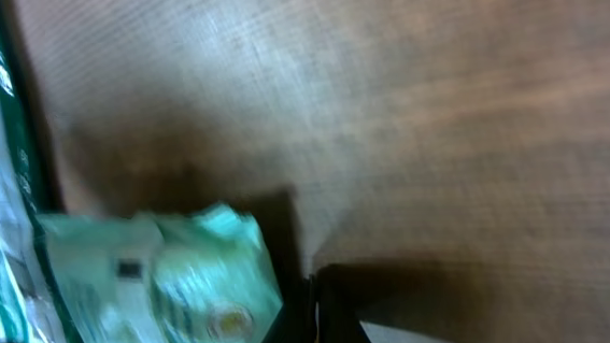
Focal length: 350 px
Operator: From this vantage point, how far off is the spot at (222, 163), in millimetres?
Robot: About 99 millimetres from the camera.
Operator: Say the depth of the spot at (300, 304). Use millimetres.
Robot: About 76 millimetres from the camera.
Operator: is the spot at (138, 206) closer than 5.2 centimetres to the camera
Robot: no
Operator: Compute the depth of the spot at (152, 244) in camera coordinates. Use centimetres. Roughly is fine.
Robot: Somewhere near 9 centimetres.
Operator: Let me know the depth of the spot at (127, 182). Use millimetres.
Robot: Close to 124 millimetres.
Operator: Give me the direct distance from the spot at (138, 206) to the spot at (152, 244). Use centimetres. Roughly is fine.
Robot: That's roughly 4 centimetres.
